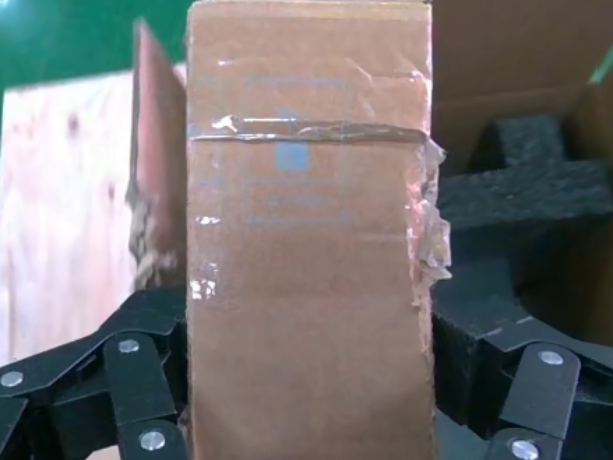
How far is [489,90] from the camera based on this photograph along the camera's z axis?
0.376m

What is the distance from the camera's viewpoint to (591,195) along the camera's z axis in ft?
1.247

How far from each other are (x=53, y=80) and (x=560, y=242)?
418 millimetres

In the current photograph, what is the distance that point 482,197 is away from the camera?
0.383 m

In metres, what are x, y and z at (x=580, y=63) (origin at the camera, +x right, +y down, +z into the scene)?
(0.154, -0.094, 0.362)

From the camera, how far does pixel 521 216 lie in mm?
379

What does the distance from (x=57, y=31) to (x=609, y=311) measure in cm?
48.2

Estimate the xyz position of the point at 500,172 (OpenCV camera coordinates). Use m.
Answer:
(0.118, -0.035, 0.387)

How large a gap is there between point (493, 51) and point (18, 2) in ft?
1.372

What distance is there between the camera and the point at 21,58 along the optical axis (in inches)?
20.38

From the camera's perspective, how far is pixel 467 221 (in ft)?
1.250

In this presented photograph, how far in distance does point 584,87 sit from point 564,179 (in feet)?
0.185

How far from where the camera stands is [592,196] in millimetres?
380

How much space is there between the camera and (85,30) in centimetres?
51.9

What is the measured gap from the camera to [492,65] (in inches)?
13.97

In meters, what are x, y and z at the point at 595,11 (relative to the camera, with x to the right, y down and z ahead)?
(0.146, -0.110, 0.325)
